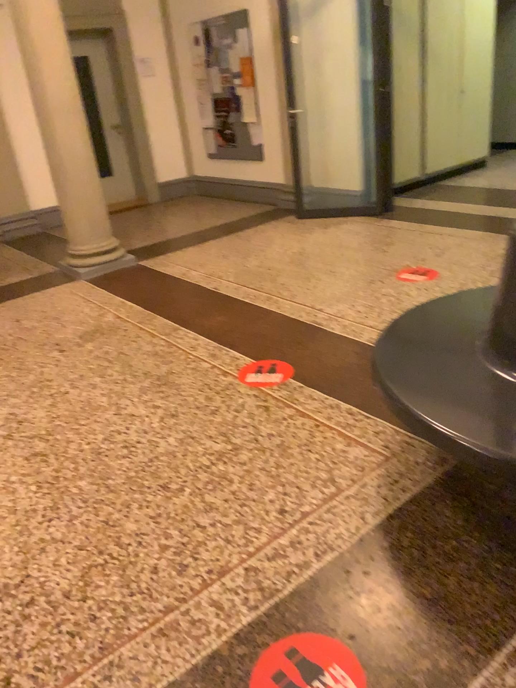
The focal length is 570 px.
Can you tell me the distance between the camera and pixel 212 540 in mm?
1945

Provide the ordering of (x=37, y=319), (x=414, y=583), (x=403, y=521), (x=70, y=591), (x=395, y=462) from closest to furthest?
(x=414, y=583)
(x=70, y=591)
(x=403, y=521)
(x=395, y=462)
(x=37, y=319)

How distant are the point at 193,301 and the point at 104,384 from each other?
1.23 metres

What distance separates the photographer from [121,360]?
3371mm

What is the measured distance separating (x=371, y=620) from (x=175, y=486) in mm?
927

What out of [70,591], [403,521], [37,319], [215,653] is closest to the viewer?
[215,653]

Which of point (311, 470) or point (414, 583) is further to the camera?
point (311, 470)

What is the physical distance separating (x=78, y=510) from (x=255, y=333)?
164 cm

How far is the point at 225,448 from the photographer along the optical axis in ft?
8.00

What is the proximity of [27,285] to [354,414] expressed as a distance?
3493 millimetres

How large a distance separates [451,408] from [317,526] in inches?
24.3

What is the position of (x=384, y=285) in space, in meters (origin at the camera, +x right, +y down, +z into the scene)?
(0.90, -0.36, 4.02)

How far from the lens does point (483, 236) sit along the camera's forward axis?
15.8ft

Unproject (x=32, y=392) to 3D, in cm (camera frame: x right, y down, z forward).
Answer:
(-122, 30, 310)

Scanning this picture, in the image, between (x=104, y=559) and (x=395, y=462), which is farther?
(x=395, y=462)

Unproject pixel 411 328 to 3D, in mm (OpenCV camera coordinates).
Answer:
(617, -34, 2283)

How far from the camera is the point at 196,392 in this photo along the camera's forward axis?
292 cm

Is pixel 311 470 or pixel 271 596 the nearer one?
pixel 271 596

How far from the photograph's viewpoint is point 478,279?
3.92 m

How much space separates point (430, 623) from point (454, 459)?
668mm

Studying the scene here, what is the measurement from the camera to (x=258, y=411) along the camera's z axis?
2.69 m

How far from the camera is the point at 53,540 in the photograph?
203 cm

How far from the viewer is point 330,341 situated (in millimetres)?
3266
